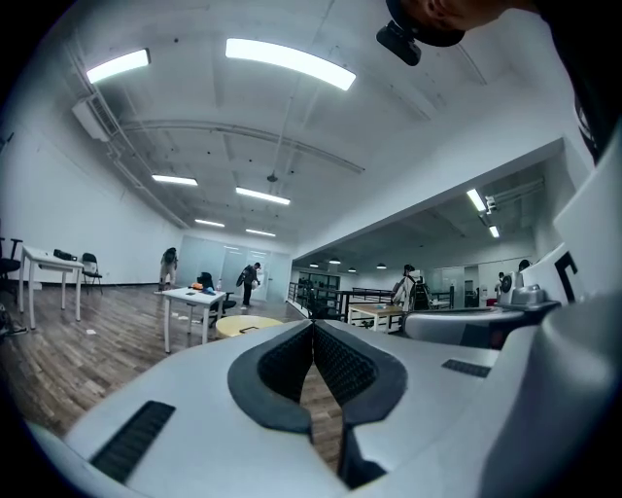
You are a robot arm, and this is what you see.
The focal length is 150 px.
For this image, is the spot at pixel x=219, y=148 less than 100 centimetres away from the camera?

no

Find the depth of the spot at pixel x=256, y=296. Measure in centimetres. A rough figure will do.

600 centimetres

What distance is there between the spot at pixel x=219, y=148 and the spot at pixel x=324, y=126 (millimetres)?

2385 millimetres

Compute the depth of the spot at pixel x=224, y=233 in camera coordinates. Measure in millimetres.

6059 millimetres

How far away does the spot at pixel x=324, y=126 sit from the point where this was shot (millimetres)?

2004 millimetres

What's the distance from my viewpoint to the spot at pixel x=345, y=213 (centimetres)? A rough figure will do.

324 centimetres

